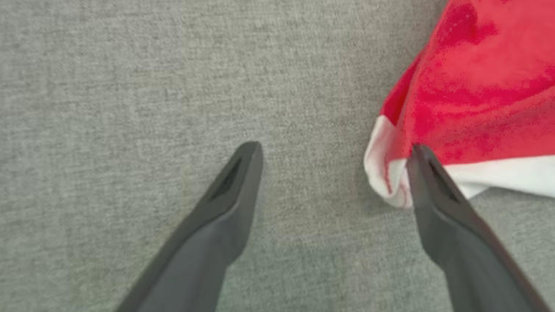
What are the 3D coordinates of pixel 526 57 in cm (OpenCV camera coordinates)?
(9.2, -3.6, 12.1)

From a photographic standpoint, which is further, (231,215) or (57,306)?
(57,306)

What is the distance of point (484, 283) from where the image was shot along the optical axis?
0.064 metres

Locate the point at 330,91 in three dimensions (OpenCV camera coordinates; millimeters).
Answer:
(19, -23, 128)

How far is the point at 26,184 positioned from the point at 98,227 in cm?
2.5

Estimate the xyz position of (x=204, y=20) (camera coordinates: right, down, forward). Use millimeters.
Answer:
(-25, -48, 128)

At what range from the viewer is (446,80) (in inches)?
4.61

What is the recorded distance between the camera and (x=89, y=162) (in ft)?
0.384

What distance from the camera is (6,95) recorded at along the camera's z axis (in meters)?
0.118

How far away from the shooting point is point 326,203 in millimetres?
121

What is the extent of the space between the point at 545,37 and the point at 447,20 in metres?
0.044

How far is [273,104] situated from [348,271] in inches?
2.43

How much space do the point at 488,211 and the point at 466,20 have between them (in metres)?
0.072

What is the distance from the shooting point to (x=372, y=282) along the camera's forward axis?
0.393ft

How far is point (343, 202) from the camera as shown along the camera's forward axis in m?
0.122

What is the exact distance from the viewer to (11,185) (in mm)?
114

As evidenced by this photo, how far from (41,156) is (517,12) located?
171mm

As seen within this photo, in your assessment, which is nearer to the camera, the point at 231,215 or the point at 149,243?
the point at 231,215

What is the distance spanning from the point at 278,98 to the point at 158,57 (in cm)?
4.2

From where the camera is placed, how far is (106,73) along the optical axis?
12.2cm
